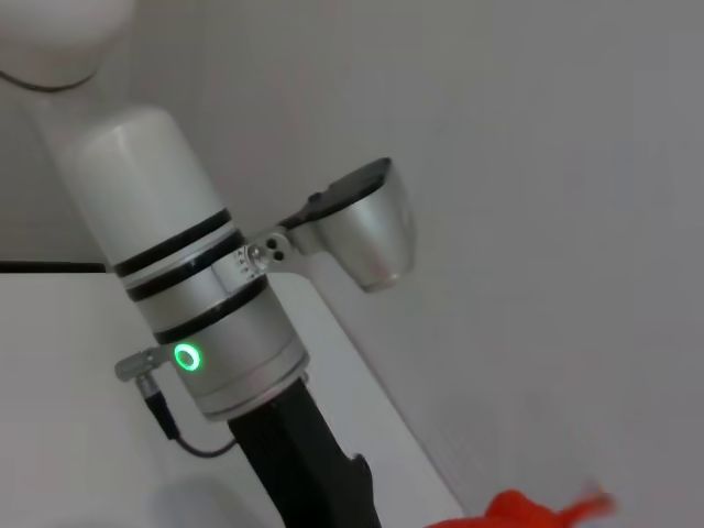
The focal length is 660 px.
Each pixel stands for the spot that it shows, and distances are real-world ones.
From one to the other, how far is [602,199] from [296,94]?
479 mm

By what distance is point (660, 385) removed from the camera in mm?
437

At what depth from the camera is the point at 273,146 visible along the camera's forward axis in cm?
89.7

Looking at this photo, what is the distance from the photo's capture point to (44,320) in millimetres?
673

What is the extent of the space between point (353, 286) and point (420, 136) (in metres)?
0.20

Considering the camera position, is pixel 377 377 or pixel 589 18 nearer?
pixel 589 18

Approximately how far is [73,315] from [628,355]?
531mm

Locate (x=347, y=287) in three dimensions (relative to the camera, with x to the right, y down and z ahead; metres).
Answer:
(-0.015, 0.026, 0.788)

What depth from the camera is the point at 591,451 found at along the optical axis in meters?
0.48

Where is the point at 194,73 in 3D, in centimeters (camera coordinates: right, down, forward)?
(-22.5, -26.2, 91.2)

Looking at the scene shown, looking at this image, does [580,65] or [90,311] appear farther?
[90,311]

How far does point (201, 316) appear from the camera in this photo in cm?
33.9

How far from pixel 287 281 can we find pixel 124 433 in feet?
1.04

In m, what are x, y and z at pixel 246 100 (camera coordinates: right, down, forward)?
(-0.161, -0.236, 0.955)

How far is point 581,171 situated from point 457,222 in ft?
0.48

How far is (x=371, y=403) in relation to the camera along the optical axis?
2.309ft

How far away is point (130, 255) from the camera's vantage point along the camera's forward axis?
33.3 centimetres

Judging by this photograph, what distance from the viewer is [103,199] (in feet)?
1.07

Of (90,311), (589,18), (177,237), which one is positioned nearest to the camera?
(177,237)

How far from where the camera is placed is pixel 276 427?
1.155ft

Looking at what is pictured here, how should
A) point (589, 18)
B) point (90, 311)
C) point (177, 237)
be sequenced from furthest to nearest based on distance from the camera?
point (90, 311) > point (589, 18) > point (177, 237)

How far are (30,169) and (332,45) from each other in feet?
1.46

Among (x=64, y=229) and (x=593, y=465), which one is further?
(x=64, y=229)
